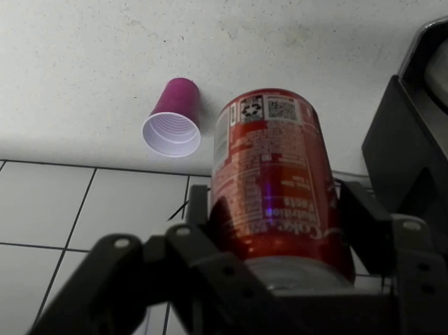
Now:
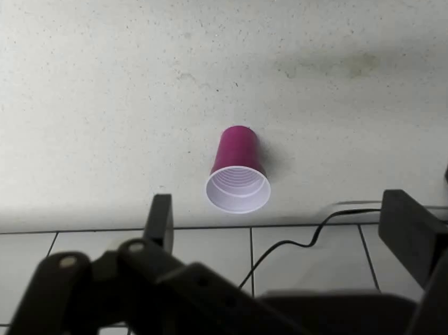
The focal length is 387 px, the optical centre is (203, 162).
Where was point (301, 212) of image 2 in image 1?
hidden
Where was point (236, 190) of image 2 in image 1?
[172, 136]
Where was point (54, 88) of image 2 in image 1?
[7, 18]
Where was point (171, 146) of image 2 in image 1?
[119, 90]
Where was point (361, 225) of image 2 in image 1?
hidden
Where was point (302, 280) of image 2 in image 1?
hidden
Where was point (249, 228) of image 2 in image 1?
[188, 176]
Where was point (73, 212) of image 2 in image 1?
[21, 143]
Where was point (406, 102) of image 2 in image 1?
[333, 75]
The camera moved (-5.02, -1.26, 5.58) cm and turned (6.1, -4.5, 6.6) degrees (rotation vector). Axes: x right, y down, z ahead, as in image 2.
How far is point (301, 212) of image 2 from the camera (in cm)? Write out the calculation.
Same point in image 1: hidden, so can't triangulate
Depth by eye ≈ 73.0 cm
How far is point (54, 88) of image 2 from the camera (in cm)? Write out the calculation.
Same point in image 1: (7, 18)
Lens distortion: small
With the camera's turn undone = (7, 18) rotated by (-6.1, 4.5, -6.6) degrees = (37, 87)
Parallax in x = 37 - 54 = -17 px
Pixels from centre = 37 - 203 = -166 px
Depth = (focal length · move right - pixels from centre · move ahead) / parallax = (387 · (-5.02) - (-166) · 5.58) / (-17) = (-1942.74 - (-926.28)) / (-17) = -1016.46 / (-17) = 59.8 cm
